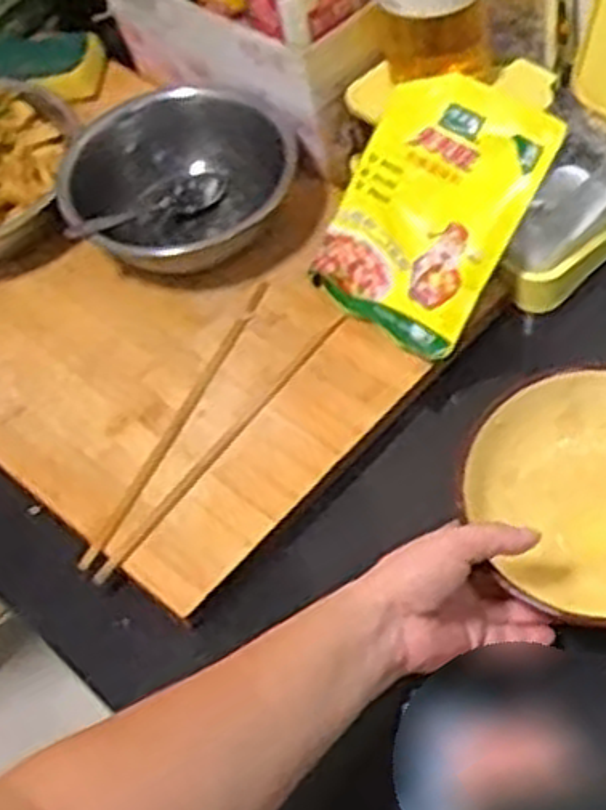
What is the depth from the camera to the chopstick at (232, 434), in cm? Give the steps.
Edges: (343, 316), (96, 585)
Real span across the line of sight ≈ 25.4 cm
Span in the image = √((343 − 96)² + (585 − 316)²) = 365 px
Focal length ≈ 1080 px
Depth = focal length × real span / span in the image = 1080 × 25.4 / 365 = 75.2 cm
